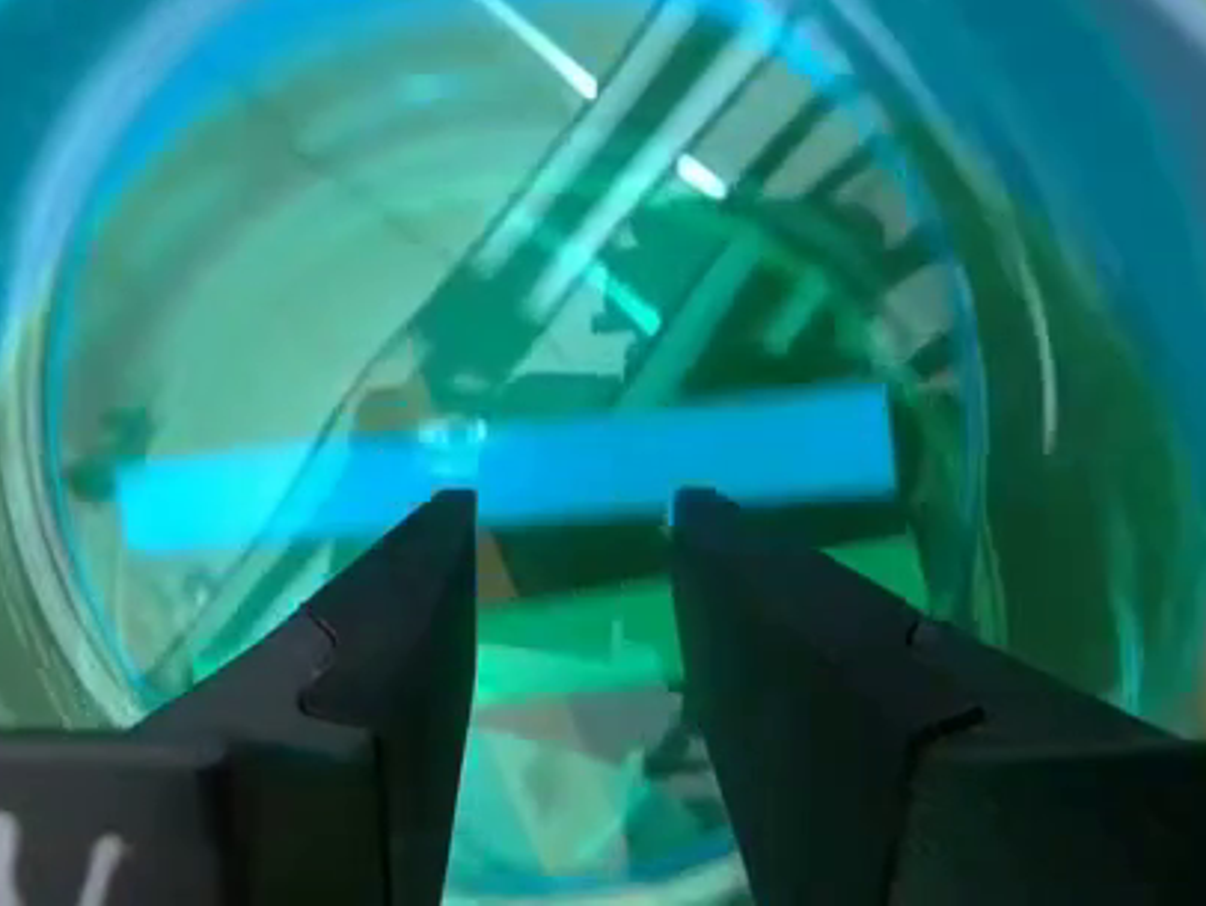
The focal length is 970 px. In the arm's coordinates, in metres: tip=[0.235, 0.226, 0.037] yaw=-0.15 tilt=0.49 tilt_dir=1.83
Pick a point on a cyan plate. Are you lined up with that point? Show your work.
Cyan plate: at (539, 372)
Where the gripper would land: (583, 544)
Gap right in the picture ≈ -0.005 m
Gap up in the picture ≈ 0.021 m
Picture right, in the arm's axes = (cos(yaw), sin(yaw)) = (cos(-0.15), sin(-0.15)) = (0.989, -0.149)
Picture up, in the arm's axes = (-sin(yaw), cos(yaw)) = (0.149, 0.989)
Move = gap right * picture right + gap up * picture up = -0.005 * (0.989, -0.149) + 0.021 * (0.149, 0.989) = (-0.002, 0.022) m
New position = tip + move = (0.235, 0.226) + (-0.002, 0.022) = (0.233, 0.248) m
Length of the move = sqrt((-0.002)^2 + 0.022^2) = 0.022 m
Lined up (within 0.02 m)? 0.022 >= 0.02, so no
